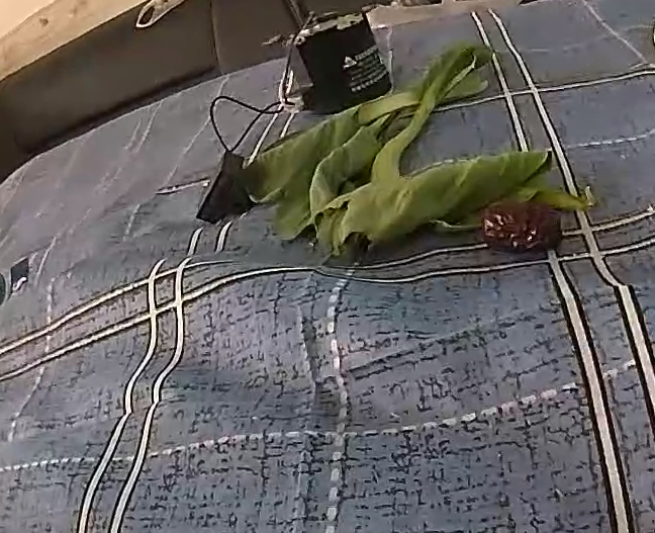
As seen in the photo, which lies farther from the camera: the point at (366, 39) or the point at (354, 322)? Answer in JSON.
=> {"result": "point at (366, 39)"}
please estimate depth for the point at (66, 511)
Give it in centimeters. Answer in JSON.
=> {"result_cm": 18.0}
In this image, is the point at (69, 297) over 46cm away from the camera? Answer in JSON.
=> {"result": false}
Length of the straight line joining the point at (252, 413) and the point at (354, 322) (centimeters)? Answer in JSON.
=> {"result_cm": 4.3}
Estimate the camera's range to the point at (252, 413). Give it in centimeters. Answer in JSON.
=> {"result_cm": 18.0}
